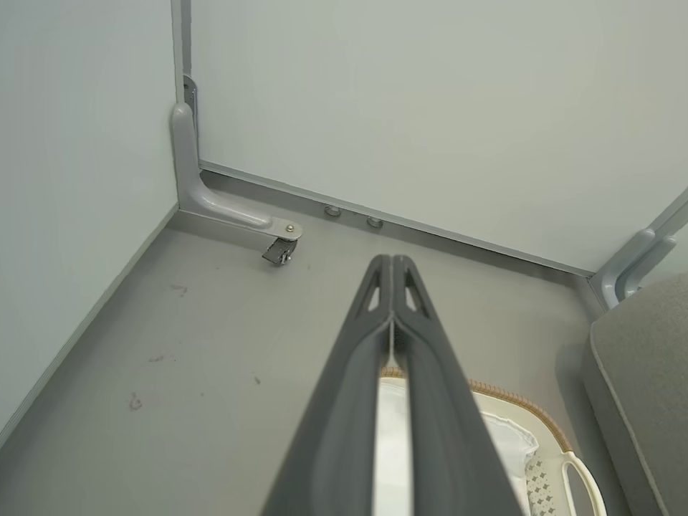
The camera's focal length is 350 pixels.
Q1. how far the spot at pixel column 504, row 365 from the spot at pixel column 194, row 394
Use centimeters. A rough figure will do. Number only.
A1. 53

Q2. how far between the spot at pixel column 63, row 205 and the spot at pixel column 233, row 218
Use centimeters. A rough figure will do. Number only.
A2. 28

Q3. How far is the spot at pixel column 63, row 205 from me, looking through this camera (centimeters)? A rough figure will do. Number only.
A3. 35

